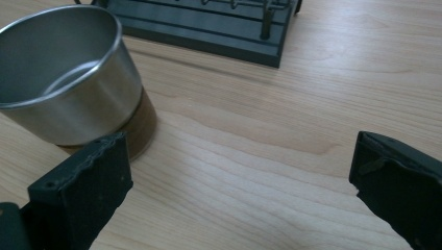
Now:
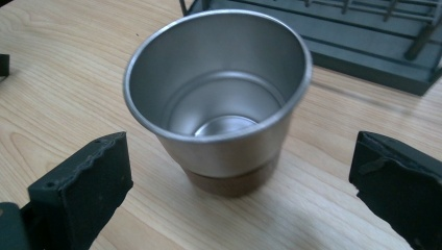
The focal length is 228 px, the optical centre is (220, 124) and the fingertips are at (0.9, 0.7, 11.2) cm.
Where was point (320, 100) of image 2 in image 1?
[200, 79]
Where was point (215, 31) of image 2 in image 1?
[69, 25]
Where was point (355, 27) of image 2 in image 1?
[215, 14]
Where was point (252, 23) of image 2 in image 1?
[94, 16]
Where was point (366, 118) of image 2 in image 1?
[234, 89]
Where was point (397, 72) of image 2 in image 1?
[256, 50]
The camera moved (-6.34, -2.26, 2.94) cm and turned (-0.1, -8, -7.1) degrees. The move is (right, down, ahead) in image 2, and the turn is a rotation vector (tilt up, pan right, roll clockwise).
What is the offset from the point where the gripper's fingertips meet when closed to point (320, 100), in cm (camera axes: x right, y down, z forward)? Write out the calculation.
Same point in image 1: (200, 79)
Lens distortion: small
With the camera's turn undone = (200, 79) rotated by (0.1, 8, 7.1) degrees = (238, 78)
Shift in x = 238 − 320 = -82 px
Pixels from centre = 238 − 220 = 18 px
Depth = (focal length × move right − pixels from centre × move ahead) / shift = (228 × (-6.34) − 18 × 2.94) / (-82) = (-1445.52 − 52.92) / (-82) = -1498.44 / (-82) = 18.3 cm
Right of the camera = (x − centre x) × depth / focal length = (320 − 220) × 18.3 / 228 = 8.0 cm
Down from the camera = (y − centre y) × depth / focal length = (100 − 124) × 18.3 / 228 = -1.9 cm
From the fingertips = (right, down, depth) − fingertips = (8.0, -1.9, 18.3) − (0.9, 0.7, 11.2) = (7.1, -2.6, 7.1) cm
Is that point where the fingertips would close? no
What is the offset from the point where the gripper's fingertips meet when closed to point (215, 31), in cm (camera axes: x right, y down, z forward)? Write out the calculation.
Same point in image 1: (69, 25)
Lens distortion: small
With the camera's turn undone = (69, 25) rotated by (0.1, 8, 7.1) degrees = (123, 17)
Shift in x = 123 − 215 = -92 px
Pixels from centre = 123 − 220 = -97 px
Depth = (focal length × move right − pixels from centre × move ahead) / shift = (228 × (-6.34) − (-97) × 2.94) / (-92) = (-1445.52 − (-285.18)) / (-92) = -1160.34 / (-92) = 12.6 cm
Right of the camera = (x − centre x) × depth / focal length = (215 − 220) × 12.6 / 228 = -0.3 cm
Down from the camera = (y − centre y) × depth / focal length = (31 − 124) × 12.6 / 228 = -5.1 cm
From the fingertips = (right, down, depth) − fingertips = (-0.3, -5.1, 12.6) − (0.9, 0.7, 11.2) = (-1.2, -5.8, 1.4) cm
Is that point where the fingertips would close? no
